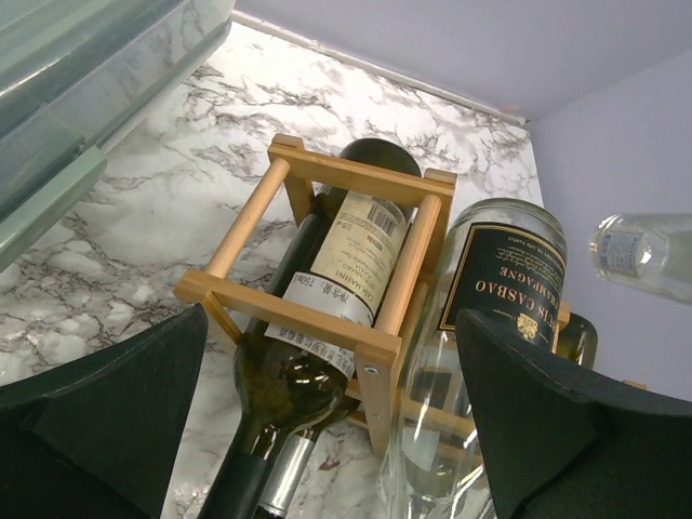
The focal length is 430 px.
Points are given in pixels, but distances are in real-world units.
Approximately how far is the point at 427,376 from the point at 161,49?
0.245m

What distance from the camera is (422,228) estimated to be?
24.7cm

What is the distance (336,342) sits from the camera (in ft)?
0.724

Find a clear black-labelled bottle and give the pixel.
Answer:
[492, 303]

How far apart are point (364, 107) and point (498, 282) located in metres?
0.411

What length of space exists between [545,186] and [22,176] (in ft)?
2.969

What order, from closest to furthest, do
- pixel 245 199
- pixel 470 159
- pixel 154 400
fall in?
pixel 154 400
pixel 245 199
pixel 470 159

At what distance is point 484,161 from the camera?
746 millimetres

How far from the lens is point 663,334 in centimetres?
73.4

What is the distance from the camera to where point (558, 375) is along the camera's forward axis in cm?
8.6

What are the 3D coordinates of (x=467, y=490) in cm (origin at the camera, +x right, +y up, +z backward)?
(6.0, -11.5, -21.4)

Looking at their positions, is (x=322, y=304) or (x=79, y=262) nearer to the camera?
(x=322, y=304)

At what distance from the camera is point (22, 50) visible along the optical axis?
15.8cm

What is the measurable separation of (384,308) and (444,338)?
0.043 m

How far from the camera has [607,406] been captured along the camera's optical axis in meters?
0.064

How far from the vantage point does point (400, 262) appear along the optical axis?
238mm

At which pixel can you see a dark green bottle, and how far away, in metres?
[283,376], 0.242 metres

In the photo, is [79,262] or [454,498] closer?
[454,498]

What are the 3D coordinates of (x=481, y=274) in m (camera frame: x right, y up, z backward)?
(0.078, -0.006, -0.250)
